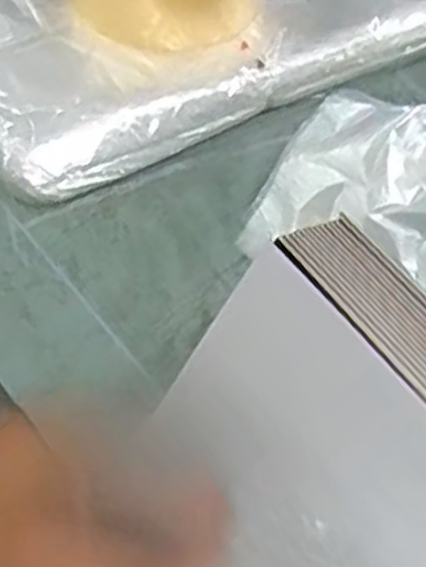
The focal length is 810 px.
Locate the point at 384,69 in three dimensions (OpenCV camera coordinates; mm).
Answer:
(124, -155, 589)

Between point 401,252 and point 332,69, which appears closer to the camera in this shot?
point 401,252

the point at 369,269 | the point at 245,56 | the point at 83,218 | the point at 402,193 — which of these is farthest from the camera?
the point at 245,56

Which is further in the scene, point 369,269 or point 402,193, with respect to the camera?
point 402,193

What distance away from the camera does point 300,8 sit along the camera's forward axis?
570 mm

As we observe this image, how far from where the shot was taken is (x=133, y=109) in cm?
50.4

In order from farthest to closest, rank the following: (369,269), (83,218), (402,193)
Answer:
(83,218) → (402,193) → (369,269)

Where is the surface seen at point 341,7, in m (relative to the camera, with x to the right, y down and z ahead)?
(0.092, -0.198, 0.576)

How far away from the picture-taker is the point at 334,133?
46.6 cm

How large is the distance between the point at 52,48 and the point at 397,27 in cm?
24.0

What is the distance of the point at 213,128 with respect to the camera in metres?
0.53

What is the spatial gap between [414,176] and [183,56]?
0.18 metres

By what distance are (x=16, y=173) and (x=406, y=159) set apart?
0.23 m

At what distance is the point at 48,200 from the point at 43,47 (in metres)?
0.12

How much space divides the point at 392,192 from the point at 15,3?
0.957ft

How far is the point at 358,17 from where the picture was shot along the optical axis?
0.57 metres

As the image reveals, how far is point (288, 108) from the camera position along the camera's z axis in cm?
54.5

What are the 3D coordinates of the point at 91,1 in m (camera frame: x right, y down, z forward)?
(-0.083, -0.193, 0.544)

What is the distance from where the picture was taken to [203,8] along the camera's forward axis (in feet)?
1.75

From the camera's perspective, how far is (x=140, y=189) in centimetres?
50.7

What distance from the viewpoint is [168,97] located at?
0.51 meters

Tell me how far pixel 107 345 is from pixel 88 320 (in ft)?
0.06

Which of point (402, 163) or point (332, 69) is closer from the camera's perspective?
point (402, 163)
